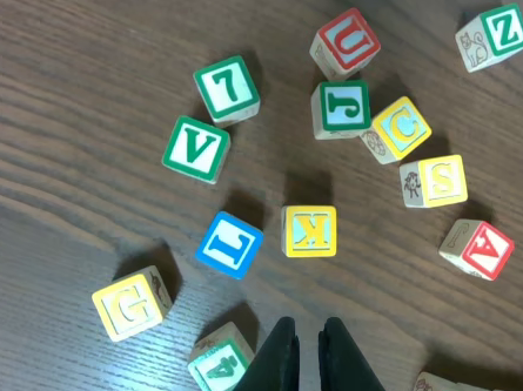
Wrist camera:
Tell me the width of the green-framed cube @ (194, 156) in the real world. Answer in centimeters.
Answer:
3.1
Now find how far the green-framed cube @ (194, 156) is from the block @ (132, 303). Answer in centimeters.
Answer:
8.8
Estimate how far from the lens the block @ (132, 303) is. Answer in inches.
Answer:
8.3
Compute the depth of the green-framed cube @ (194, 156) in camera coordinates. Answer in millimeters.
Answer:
215
